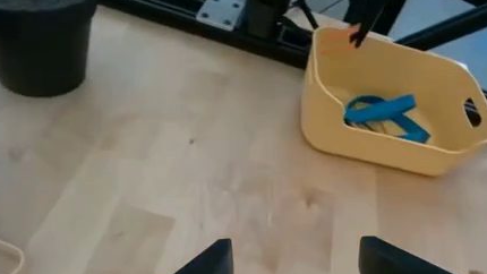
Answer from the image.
Suppose the dark pot at pixel column 32, row 41 doesn't move. Would the gripper need to move left to come in line with it?

yep

To back the gripper away from the yellow bin at pixel column 384, row 69 along the image's horizontal axis, should it move left or right?

left

does moving the dark pot at pixel column 32, row 41 to the yellow bin at pixel column 384, row 69 mean bringing it closer to the camera or farther from the camera?

farther

As seen in this image, should the gripper go up or down to move toward the dark pot at pixel column 32, row 41?

up

Which way in the image should the gripper move, vertically, to back off from the yellow bin at pixel column 384, row 69? Reply with up or down.

down

